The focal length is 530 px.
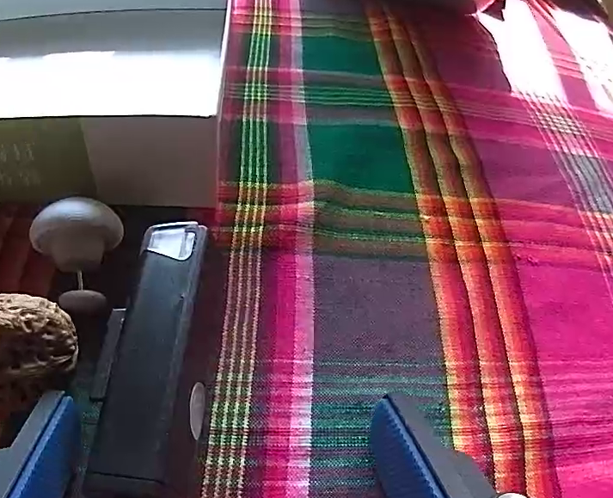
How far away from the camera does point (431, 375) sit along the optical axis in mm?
134

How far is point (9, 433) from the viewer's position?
0.11 m

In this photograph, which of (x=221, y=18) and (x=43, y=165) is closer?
(x=43, y=165)

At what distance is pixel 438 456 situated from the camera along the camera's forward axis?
0.298 feet

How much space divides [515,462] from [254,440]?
0.07 metres

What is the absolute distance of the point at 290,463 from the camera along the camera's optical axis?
4.51 inches

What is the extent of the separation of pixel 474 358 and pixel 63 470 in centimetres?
10.7

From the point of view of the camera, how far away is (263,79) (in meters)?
0.21

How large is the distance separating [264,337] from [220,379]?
1.7cm

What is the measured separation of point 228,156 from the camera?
0.18 m

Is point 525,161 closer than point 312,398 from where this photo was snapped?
No

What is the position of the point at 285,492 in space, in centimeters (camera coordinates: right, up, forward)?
(-0.3, -5.5, 11.0)

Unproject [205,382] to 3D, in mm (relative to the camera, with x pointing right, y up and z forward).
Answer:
(-22, -30, 115)

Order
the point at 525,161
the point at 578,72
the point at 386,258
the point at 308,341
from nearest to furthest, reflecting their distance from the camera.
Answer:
the point at 308,341, the point at 386,258, the point at 525,161, the point at 578,72

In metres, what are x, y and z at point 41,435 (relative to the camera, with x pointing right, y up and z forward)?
(-0.049, -0.035, 0.086)

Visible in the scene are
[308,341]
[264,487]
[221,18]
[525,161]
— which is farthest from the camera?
[221,18]

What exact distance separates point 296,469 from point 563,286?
10.5 cm

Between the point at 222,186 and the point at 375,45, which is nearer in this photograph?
the point at 222,186

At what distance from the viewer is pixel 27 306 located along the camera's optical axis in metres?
0.11

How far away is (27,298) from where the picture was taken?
0.11 metres

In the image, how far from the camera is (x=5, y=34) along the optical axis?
0.733 feet

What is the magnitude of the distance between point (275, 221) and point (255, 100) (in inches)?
2.57

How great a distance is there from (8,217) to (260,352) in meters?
0.09
